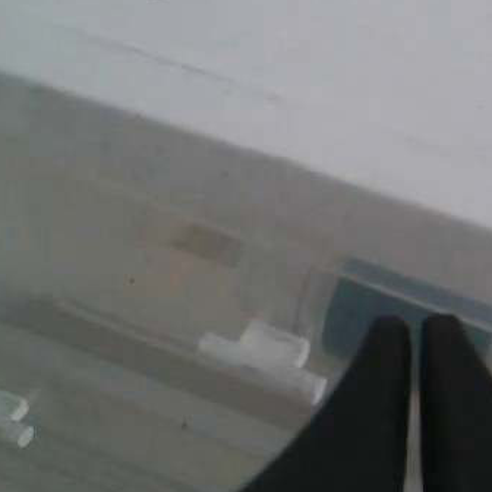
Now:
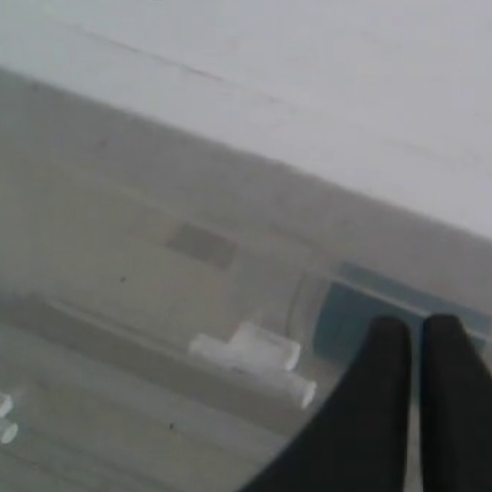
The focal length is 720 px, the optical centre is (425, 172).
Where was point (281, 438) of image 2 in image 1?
[294, 435]
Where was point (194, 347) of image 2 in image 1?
[203, 347]
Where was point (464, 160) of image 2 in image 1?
[467, 152]
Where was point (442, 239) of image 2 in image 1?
[446, 231]
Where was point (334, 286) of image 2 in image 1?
[341, 282]
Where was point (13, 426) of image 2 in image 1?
[29, 430]
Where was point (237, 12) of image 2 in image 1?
[237, 10]
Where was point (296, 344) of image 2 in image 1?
[305, 341]
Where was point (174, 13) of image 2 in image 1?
[174, 13]
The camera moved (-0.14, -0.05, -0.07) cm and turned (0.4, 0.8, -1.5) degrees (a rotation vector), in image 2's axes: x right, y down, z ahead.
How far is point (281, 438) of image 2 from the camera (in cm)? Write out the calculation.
In image 1: (294, 435)
Lens distortion: small
Corrected for the turn = (294, 435) rotated by (-0.4, -0.8, 1.5) degrees = (276, 438)
Disparity in x = 276 - 281 = -5 px, too small to triangulate
Depth by eye ~ 18.3 cm
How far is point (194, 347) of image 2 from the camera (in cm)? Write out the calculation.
In image 1: (203, 347)
Lens distortion: small
Corrected for the turn = (203, 347) rotated by (-0.4, -0.8, 1.5) degrees = (187, 347)
Disparity in x = 187 - 194 = -7 px, too small to triangulate
Depth by eye ~ 15.9 cm
